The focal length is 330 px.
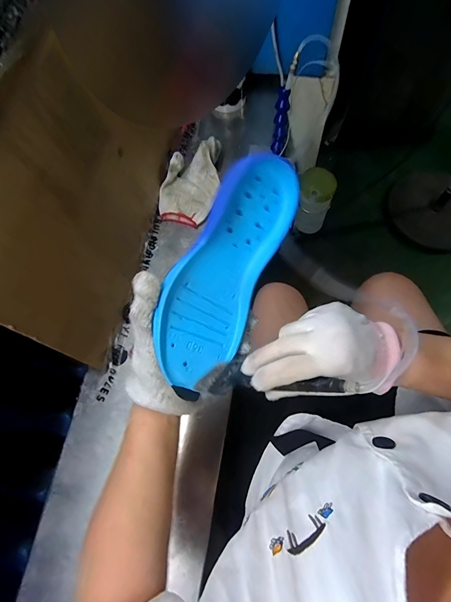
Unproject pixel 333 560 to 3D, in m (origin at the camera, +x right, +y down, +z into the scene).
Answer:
(0.059, 0.143, 0.166)

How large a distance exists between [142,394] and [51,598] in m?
0.33

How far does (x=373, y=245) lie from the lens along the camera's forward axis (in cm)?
132.5

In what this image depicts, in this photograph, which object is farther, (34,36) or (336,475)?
(34,36)

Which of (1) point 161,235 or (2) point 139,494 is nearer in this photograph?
(2) point 139,494

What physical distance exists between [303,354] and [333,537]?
12.3 cm

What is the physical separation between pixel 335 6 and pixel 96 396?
815 millimetres

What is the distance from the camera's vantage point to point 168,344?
31.6 centimetres

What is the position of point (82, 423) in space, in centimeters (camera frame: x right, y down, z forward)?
(-21.3, 18.5, 48.8)

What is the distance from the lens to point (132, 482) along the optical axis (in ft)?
0.96

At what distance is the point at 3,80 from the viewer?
32.4cm

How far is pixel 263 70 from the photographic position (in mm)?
727

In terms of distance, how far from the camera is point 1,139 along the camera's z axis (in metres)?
0.32

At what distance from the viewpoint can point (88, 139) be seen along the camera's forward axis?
440mm

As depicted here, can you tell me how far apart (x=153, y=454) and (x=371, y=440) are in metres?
0.20

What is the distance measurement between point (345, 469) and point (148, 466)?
0.18 m

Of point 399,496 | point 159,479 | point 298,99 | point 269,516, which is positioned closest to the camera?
point 399,496

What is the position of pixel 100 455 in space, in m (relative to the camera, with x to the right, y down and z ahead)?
(-0.180, 0.224, 0.467)

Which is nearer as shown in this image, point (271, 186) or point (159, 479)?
point (159, 479)

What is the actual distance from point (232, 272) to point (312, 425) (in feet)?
0.62

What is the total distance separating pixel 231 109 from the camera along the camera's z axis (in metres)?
0.73

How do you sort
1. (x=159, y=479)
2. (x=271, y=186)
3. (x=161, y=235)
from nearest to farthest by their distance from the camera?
1. (x=159, y=479)
2. (x=271, y=186)
3. (x=161, y=235)

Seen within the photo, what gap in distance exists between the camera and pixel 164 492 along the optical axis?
30.2cm
